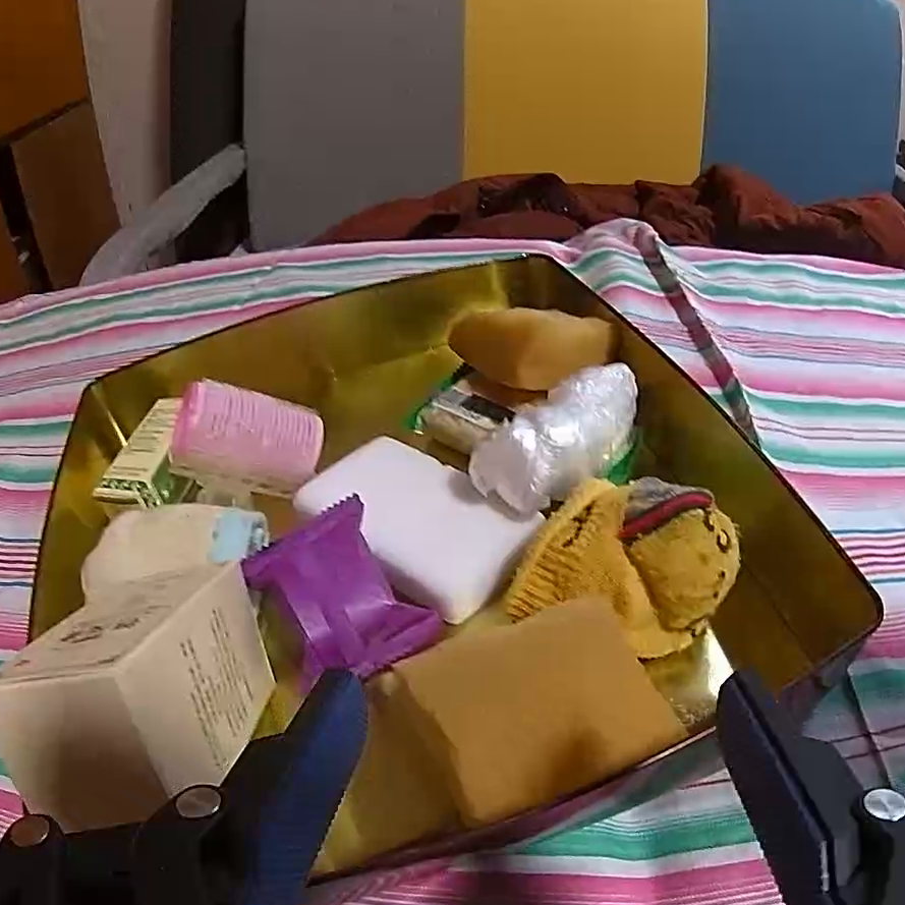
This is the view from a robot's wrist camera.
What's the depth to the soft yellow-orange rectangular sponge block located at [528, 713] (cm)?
16.0
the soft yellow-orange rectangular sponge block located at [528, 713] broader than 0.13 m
No
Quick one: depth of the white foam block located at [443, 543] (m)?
0.232
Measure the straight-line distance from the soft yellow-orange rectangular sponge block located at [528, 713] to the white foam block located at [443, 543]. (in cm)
9.0
